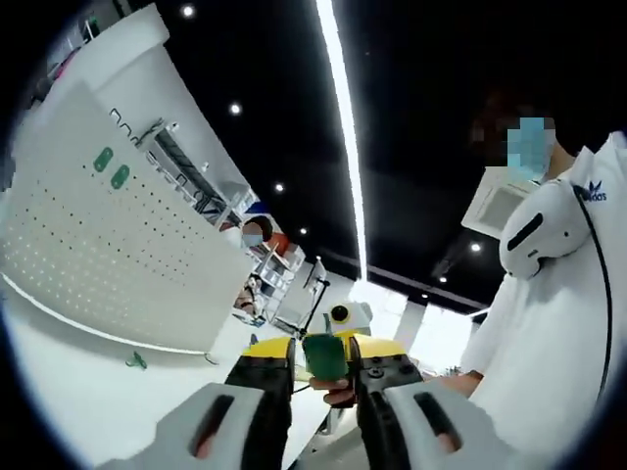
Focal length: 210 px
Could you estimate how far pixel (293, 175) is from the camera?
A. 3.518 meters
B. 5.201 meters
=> A. 3.518 meters
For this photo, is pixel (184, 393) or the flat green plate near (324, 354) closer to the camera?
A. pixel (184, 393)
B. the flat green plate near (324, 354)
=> B. the flat green plate near (324, 354)
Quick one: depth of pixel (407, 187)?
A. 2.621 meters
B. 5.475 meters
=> A. 2.621 meters
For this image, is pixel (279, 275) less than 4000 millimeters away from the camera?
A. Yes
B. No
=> B. No
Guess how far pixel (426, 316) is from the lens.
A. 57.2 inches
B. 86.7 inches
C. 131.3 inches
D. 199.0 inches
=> D. 199.0 inches
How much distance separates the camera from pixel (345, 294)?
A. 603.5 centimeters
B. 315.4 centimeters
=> A. 603.5 centimeters
